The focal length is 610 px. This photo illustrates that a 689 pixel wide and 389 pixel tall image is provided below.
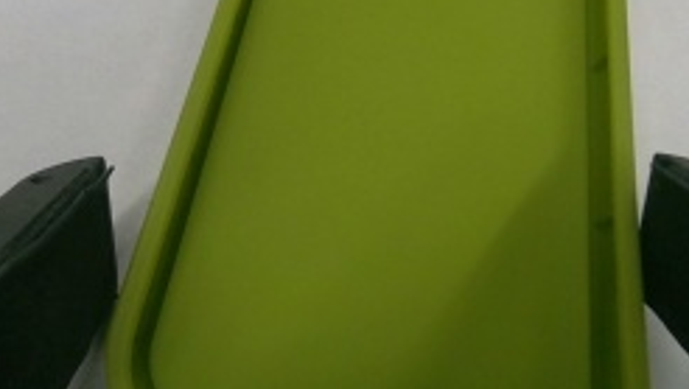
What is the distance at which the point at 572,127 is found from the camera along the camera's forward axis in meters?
0.109

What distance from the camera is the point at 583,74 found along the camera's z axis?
0.122m

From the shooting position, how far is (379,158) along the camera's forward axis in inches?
3.87

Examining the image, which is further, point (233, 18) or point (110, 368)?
point (233, 18)

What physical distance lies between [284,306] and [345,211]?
0.017 m

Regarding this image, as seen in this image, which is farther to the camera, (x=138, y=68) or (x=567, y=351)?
(x=138, y=68)

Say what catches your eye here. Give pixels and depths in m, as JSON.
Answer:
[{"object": "case", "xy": [415, 160], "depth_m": 0.099}]

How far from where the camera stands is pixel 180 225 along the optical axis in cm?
8.8

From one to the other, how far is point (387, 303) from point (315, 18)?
0.052 meters

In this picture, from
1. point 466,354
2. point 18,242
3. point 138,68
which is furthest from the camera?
point 138,68

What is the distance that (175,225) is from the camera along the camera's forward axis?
0.285 feet

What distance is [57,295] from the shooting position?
71mm

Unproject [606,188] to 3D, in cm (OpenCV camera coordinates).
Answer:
(4.2, -0.1, 10.0)

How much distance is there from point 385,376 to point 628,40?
79 mm

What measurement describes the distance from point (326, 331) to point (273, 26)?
0.175 feet

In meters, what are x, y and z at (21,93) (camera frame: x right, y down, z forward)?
(-0.061, -0.019, 0.110)

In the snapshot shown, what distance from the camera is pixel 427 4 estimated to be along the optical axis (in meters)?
0.114

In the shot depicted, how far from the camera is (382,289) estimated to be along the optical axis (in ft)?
0.297
